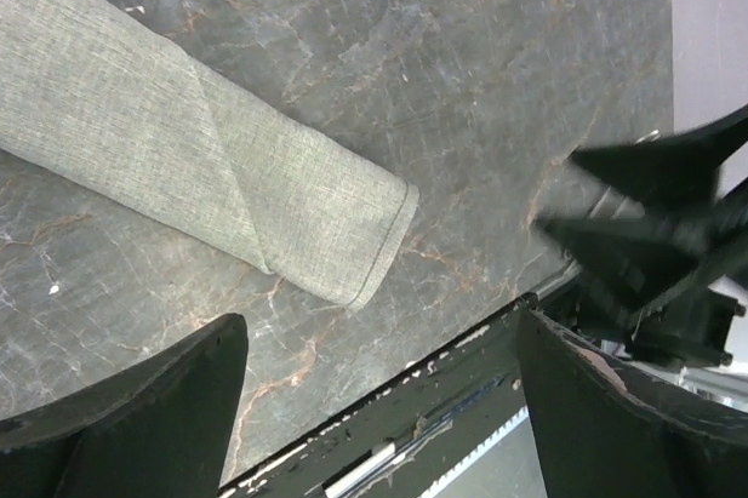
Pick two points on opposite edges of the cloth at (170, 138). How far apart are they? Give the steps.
Physical span ≈ 8.4 cm
Edges: (137, 209), (204, 66)
Apparent span = √((204 − 137)² + (209 − 66)²) = 158 px
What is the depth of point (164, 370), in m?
0.10
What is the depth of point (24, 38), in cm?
21.9
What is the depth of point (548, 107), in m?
0.51
